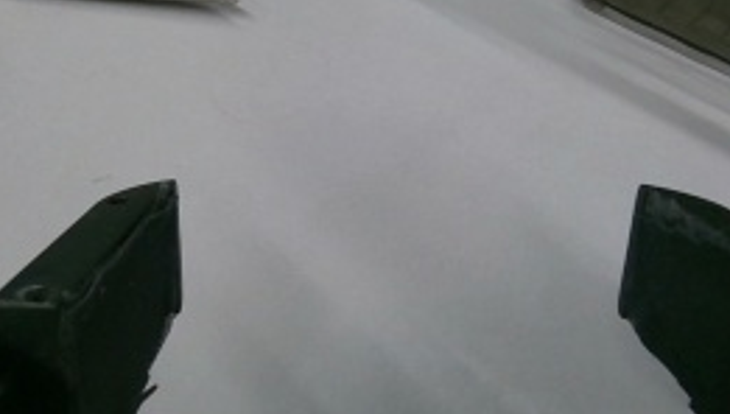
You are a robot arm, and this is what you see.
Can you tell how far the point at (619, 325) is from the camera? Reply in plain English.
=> Close to 5.5 inches.
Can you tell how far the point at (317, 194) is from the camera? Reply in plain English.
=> Close to 6.5 inches.
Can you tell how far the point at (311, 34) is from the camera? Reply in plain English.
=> Close to 8.1 inches.
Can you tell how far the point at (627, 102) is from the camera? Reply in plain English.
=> Close to 7.1 inches.
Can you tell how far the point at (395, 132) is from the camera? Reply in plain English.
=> Close to 7.0 inches.
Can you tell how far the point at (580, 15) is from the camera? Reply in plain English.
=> Close to 8.1 inches.
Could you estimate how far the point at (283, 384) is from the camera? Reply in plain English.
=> I'd estimate 5.3 inches.
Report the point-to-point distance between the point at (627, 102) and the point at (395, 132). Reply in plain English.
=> That's roughly 2.7 inches.
